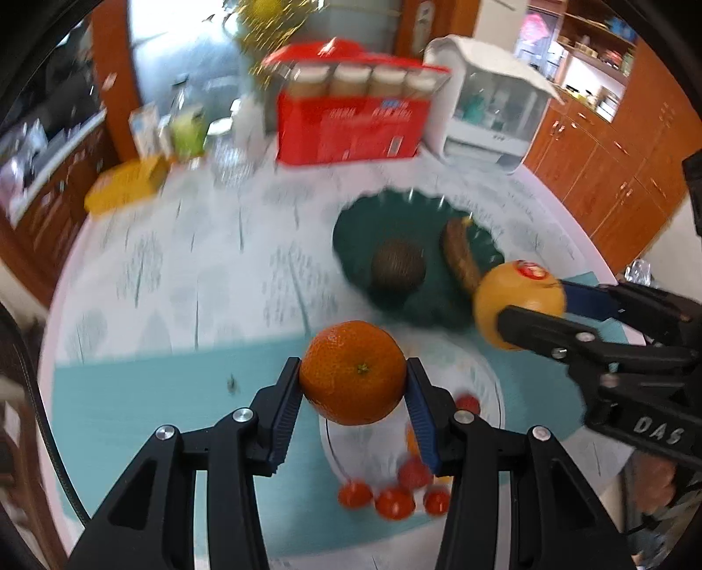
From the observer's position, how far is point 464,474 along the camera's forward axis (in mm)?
52

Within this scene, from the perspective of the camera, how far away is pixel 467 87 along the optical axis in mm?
362

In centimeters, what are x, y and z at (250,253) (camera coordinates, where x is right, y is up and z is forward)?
(-12.9, 5.8, 33.5)

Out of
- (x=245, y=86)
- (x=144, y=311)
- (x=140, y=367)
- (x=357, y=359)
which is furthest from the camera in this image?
(x=245, y=86)

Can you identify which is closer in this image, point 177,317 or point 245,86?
point 177,317

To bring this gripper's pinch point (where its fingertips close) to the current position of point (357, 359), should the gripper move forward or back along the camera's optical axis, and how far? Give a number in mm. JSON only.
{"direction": "back", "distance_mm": 32}

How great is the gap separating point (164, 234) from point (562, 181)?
90.89 inches

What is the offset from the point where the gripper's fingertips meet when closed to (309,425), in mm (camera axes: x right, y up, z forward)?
(-37, -87, 103)

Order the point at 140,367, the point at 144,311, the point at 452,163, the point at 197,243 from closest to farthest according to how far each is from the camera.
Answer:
the point at 140,367
the point at 144,311
the point at 197,243
the point at 452,163

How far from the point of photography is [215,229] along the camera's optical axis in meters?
0.353

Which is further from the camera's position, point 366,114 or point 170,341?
point 366,114

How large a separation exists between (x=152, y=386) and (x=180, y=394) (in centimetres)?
4.0

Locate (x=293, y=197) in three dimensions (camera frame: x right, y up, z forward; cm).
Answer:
(-8.8, 15.8, 40.3)

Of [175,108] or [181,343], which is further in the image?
[175,108]

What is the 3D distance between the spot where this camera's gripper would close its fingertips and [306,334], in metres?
0.160

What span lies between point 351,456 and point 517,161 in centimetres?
69.3

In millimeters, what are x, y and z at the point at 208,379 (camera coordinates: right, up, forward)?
(-146, -85, 244)

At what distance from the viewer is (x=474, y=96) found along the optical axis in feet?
1.252

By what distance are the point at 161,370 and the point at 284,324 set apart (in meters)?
0.154

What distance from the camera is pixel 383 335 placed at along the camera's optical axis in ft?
0.363

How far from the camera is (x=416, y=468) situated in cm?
19.4

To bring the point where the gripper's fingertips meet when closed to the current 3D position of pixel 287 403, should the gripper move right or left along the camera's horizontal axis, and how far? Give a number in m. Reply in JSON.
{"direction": "left", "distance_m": 0.021}

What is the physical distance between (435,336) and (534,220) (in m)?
0.391

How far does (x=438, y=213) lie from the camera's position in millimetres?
391

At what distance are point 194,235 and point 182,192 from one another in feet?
0.446

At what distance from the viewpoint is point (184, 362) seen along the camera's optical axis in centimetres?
24.8

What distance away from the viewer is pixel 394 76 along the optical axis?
0.334 metres
